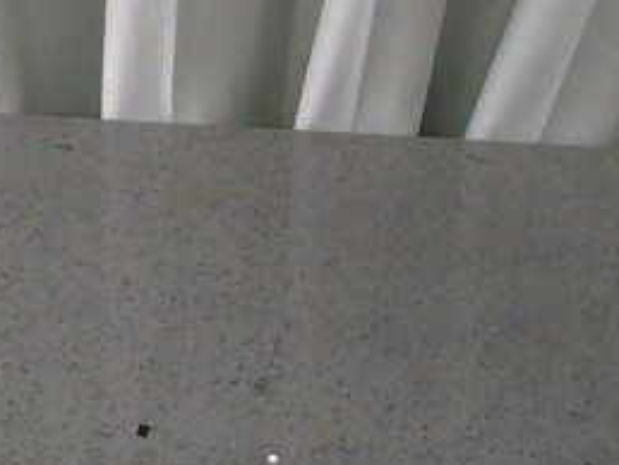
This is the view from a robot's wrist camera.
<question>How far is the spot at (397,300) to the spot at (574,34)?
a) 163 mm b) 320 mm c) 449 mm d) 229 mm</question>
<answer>d</answer>
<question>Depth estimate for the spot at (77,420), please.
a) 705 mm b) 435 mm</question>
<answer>b</answer>
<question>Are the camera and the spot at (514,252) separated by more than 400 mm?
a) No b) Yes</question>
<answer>b</answer>
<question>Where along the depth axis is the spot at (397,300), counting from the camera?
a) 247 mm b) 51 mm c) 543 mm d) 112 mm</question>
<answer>c</answer>
